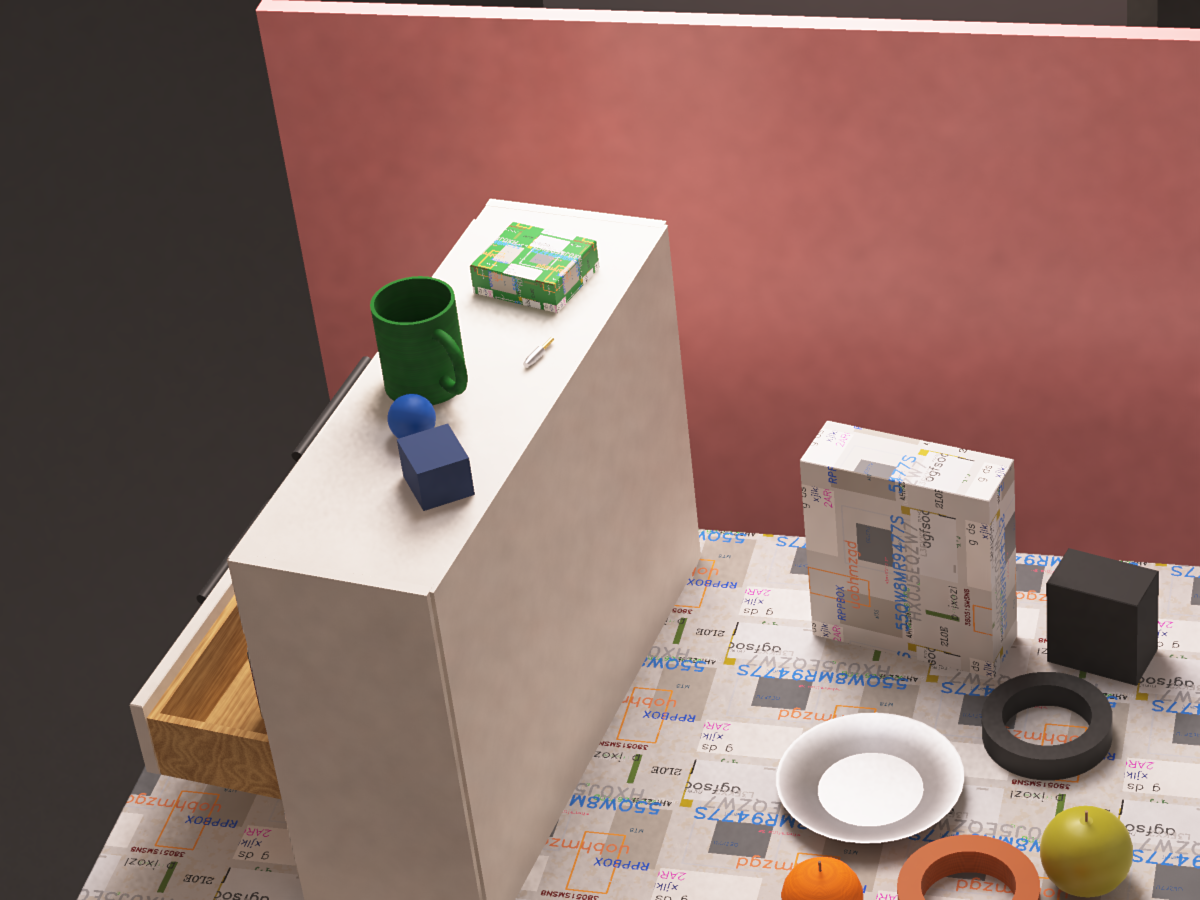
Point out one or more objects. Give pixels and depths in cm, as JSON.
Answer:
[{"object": "mug", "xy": [419, 339], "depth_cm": 236.4}]

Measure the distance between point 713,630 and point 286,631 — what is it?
545 millimetres

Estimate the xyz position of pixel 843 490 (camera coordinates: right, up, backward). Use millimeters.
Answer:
(209, -35, -2575)

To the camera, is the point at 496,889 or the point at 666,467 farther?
the point at 666,467

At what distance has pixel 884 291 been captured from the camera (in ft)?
9.32

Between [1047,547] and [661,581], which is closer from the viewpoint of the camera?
[661,581]

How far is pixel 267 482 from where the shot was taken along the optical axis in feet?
13.92

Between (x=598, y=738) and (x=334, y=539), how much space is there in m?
0.43

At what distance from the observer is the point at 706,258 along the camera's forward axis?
112.85 inches

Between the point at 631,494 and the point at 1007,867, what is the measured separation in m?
0.46

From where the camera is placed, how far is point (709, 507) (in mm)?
3056

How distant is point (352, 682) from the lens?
7.551ft

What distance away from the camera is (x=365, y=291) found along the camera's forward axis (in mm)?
2990

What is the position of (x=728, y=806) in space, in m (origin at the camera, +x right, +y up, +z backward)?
(0.109, -0.302, -2.533)

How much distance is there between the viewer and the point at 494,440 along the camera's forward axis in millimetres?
2358

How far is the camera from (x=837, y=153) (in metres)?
2.76

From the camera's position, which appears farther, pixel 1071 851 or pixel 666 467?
pixel 666 467

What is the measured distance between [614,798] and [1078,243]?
26.75 inches
